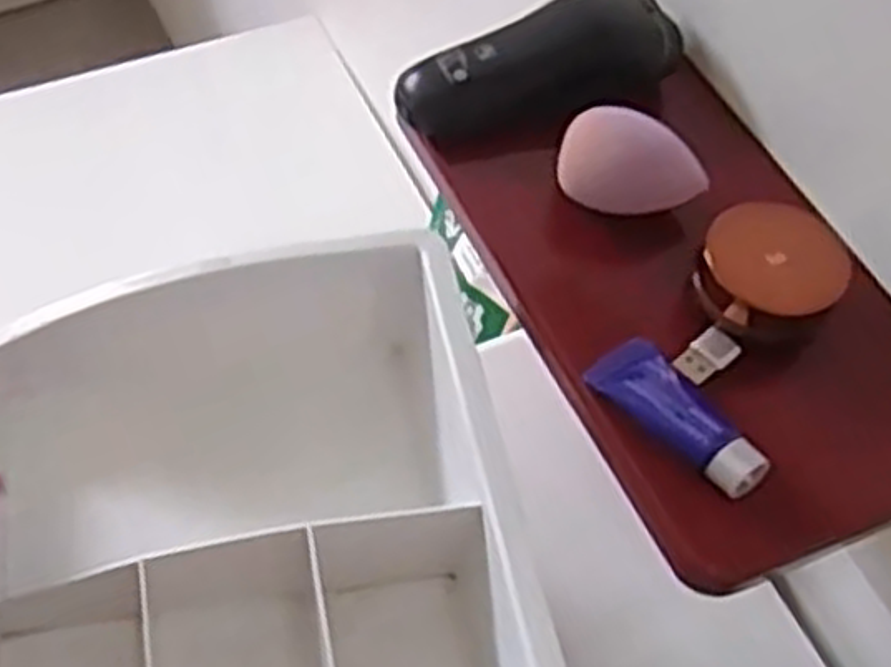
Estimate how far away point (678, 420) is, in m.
0.385
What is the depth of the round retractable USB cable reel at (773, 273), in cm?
41.7
